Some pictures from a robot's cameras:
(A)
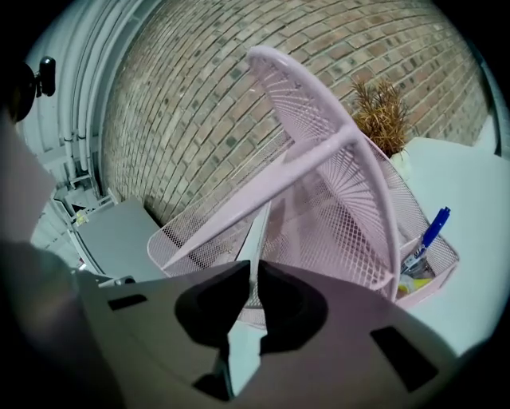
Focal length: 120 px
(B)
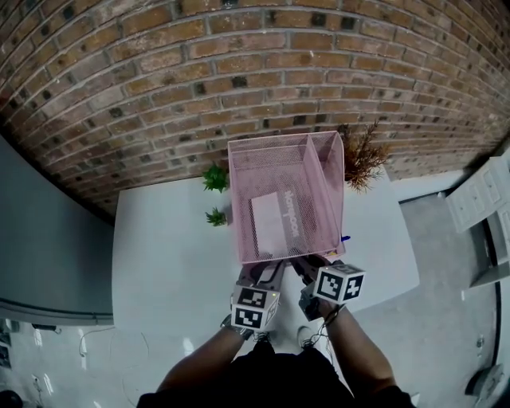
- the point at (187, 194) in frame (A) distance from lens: 606 mm
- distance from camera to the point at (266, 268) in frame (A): 89 mm
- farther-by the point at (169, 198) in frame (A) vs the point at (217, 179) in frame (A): 150 mm
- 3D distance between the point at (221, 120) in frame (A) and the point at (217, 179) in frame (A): 244 mm
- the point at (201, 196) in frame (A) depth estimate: 585 mm
